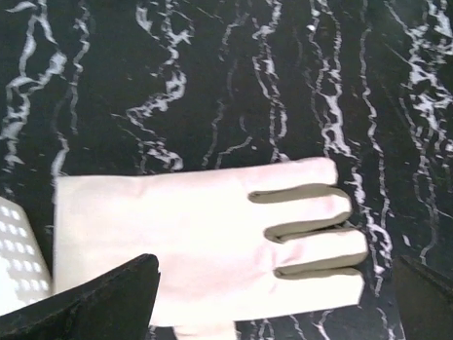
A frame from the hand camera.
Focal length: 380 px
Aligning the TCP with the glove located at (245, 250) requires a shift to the left.
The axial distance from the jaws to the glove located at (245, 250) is 10 centimeters.
